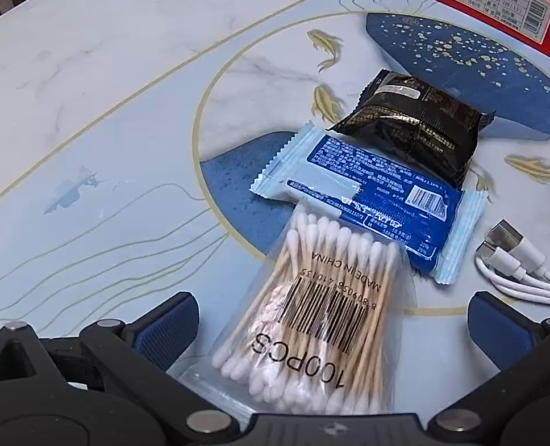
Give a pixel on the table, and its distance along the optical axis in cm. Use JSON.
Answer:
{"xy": [83, 42], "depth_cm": 29.7}

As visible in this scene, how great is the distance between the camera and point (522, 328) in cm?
9.5

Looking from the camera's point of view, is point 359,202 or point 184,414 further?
point 359,202

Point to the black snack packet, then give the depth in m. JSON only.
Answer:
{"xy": [414, 126], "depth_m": 0.182}

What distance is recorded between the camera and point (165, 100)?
0.244 metres

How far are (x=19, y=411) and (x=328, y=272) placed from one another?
0.394 feet

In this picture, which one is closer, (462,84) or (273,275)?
(273,275)

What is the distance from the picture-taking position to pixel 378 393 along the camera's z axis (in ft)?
0.436

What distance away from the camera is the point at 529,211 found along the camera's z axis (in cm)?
17.8

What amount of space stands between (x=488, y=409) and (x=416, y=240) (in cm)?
11.0

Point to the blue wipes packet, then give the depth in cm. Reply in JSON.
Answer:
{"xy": [368, 197], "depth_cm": 17.9}

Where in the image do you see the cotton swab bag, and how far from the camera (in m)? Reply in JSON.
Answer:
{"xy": [319, 316], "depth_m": 0.150}

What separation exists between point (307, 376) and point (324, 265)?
1.70 inches

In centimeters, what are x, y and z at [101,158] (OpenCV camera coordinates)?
(-9.7, -3.4, 22.0)

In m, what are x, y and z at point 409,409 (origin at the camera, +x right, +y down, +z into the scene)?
(0.045, 0.067, 0.135)

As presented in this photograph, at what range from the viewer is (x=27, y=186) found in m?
0.212

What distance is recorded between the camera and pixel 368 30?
10.96 inches

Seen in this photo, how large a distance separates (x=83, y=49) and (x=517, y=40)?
0.341 meters

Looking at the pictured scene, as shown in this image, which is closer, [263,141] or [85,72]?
[263,141]

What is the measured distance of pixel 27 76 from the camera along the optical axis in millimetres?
278

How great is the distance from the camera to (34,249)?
0.619 feet
